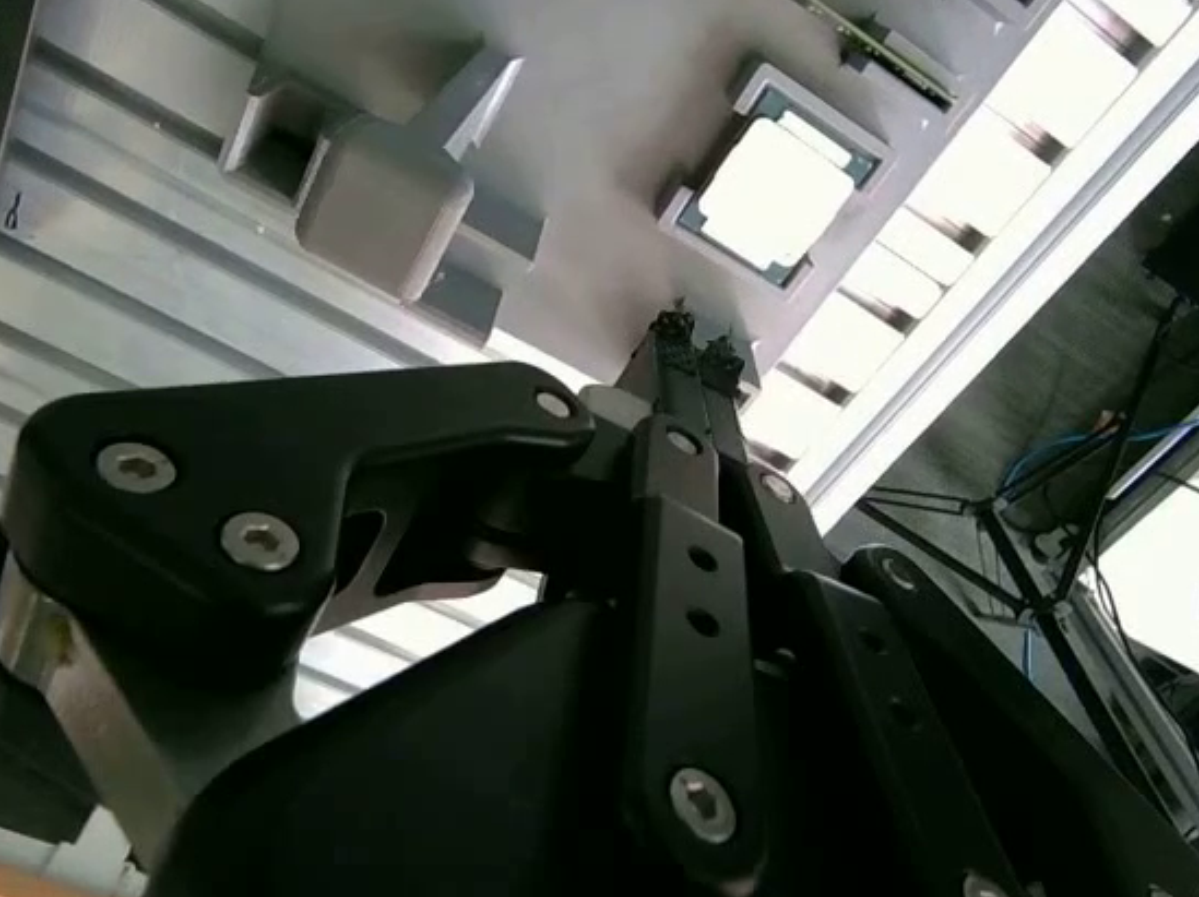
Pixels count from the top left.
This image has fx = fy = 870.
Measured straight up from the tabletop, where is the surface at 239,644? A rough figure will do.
271 mm.
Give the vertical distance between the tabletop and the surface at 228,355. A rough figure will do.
0 mm.
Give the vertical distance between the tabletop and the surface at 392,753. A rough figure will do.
279 mm.
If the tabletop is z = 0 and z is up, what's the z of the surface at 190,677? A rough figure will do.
271 mm.
